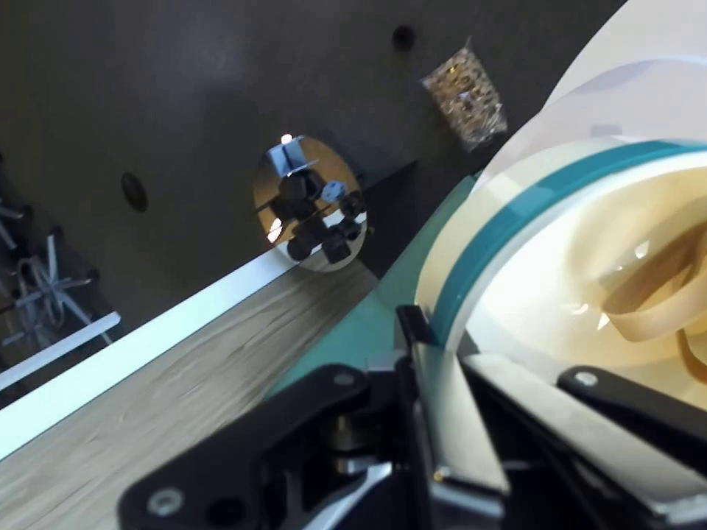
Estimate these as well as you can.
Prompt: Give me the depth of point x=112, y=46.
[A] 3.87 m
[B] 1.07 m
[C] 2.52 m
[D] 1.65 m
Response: C

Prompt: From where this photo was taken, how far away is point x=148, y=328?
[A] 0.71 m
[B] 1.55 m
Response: B

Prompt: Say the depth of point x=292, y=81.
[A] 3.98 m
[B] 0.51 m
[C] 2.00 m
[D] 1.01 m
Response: C

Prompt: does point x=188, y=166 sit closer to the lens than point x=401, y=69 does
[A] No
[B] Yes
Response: A

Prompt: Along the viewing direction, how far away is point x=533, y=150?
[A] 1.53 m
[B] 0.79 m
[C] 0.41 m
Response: C

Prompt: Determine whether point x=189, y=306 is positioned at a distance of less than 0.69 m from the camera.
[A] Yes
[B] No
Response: B

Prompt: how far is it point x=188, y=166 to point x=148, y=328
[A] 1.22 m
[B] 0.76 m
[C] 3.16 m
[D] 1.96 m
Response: A

